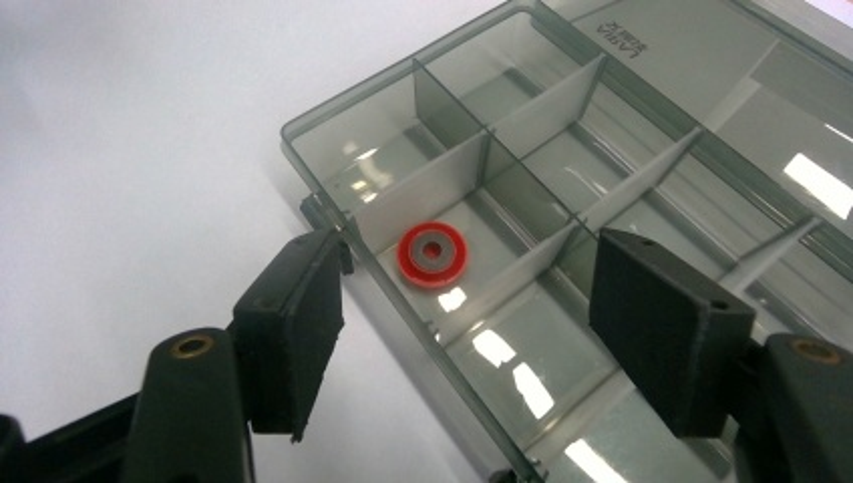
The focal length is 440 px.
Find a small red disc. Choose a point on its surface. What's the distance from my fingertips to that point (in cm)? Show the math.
Where the fingertips would meet: pixel (460, 266), depth ≈ 11.2 cm
Small red disc: pixel (431, 248), depth ≈ 18.3 cm
Forward = object depth − fingertip depth = 18.3 − 11.2 = 7.1 cm
Right of the fingertips ≈ -0.6 cm
Down from the fingertips ≈ -0.3 cm
Distance = √(forward² + right² + down²) = √(7.1² + (-0.6)² + (-0.3)²) = 7.1 cm
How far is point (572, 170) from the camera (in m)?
0.204
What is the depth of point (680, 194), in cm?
19.6
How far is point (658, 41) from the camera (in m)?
0.235
